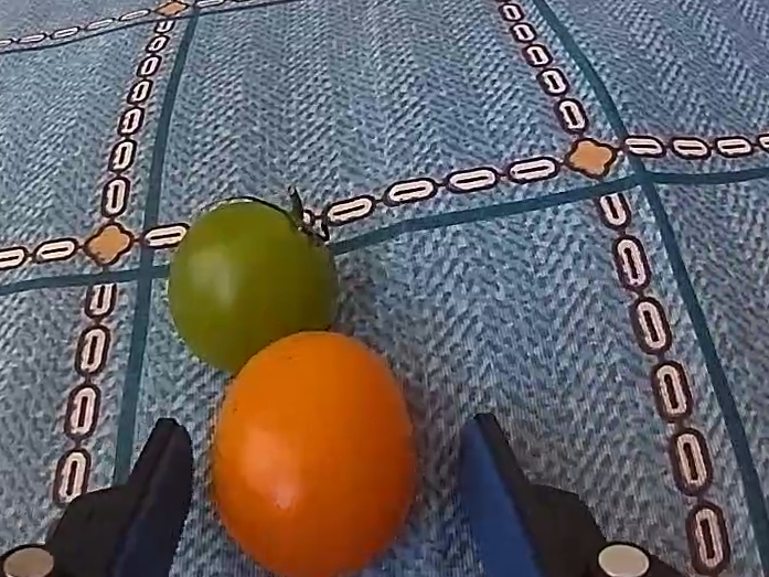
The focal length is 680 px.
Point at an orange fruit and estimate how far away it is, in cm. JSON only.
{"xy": [310, 449], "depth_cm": 10.0}
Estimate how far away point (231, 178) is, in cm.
18.3
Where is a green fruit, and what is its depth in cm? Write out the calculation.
Position in the image: (249, 280)
Endpoints: (171, 315), (322, 242)
Size in pixels = √((322 - 171)² + (315 - 242)²) = 168 px
True size ≈ 3.3 cm
Distance from the camera = focal length · true size / size in pixels = 680 · 3.3 / 168 = 13.4 cm
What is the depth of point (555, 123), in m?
0.17
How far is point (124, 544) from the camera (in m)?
0.08
